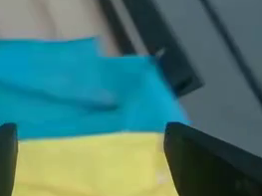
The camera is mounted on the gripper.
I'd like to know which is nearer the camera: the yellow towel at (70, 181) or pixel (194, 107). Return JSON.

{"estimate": "yellow towel at (70, 181)"}

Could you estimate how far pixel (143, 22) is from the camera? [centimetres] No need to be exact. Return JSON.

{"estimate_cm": 97}

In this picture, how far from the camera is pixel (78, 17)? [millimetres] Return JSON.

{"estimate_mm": 531}

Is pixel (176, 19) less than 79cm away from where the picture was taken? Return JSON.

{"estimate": false}

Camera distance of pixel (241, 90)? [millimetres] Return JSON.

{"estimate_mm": 2014}

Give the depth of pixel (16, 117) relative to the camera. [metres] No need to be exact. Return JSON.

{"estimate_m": 0.42}

